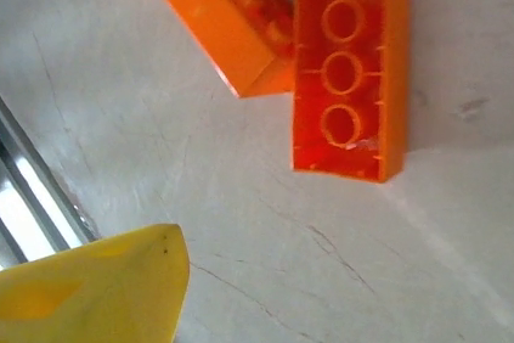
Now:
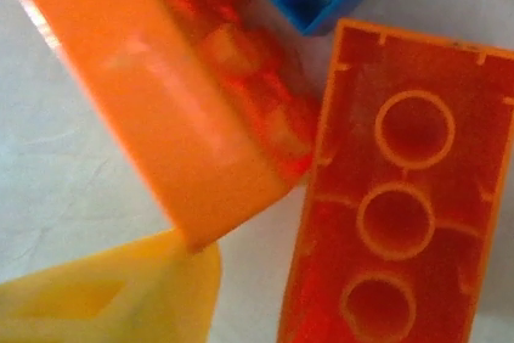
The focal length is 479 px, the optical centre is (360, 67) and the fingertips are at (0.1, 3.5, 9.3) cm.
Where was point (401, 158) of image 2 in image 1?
[338, 37]
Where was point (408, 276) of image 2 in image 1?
[351, 102]
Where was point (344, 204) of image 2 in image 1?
[318, 72]
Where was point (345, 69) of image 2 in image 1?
out of view
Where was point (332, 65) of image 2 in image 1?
out of view
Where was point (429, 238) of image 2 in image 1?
[359, 80]
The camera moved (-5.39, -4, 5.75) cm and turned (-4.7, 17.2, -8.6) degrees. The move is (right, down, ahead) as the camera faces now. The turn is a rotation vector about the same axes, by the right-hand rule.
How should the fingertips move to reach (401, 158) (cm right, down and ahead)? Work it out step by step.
Same point in image 1: (338, 37)
Lens distortion: small
Corrected for the turn = (338, 37) rotated by (4.7, -17.2, 8.6) degrees = (195, -20)
Shift in x = 195 − 401 = -206 px
Pixels from centre = 195 − 360 = -165 px
Depth = (focal length × move right − pixels from centre × move ahead) ÷ shift = (479 × (-5.39) − (-165) × 5.75) ÷ (-206) = (-2581.81 − (-948.75)) ÷ (-206) = -1633.06 ÷ (-206) = 7.9 cm
Right of the camera = (x − centre x) × depth ÷ focal length = (401 − 360) × 7.9 ÷ 479 = 0.7 cm
Down from the camera = (y − centre y) × depth ÷ focal length = (158 − 67) × 7.9 ÷ 479 = 1.5 cm
From the fingertips = (right, down, depth) − fingertips = (0.7, 1.5, 7.9) − (0.1, 3.5, 9.3) = (0.6, -2.0, -1.4) cm
Between the fingers? no
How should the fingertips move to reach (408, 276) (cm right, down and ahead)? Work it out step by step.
Same point in image 1: (351, 102)
Lens distortion: small
Corrected for the turn = (351, 102) rotated by (4.7, -17.2, 8.6) degrees = (200, 50)
Shift in y = 50 − 276 = -226 px
Pixels from centre = 50 − 67 = -17 px
Depth = (focal length × move down − pixels from centre × move ahead) ÷ shift = (479 × (-4) − (-17) × 5.75) ÷ (-226) = (-1916 − (-97.75)) ÷ (-226) = -1818.25 ÷ (-226) = 8.0 cm
Right of the camera = (x − centre x) × depth ÷ focal length = (408 − 360) × 8.0 ÷ 479 = 0.8 cm
Down from the camera = (y − centre y) × depth ÷ focal length = (276 − 67) × 8.0 ÷ 479 = 3.5 cm
From the fingertips = (right, down, depth) − fingertips = (0.8, 3.5, 8.0) − (0.1, 3.5, 9.3) = (0.7, 0.0, -1.3) cm
Between the fingers? yes
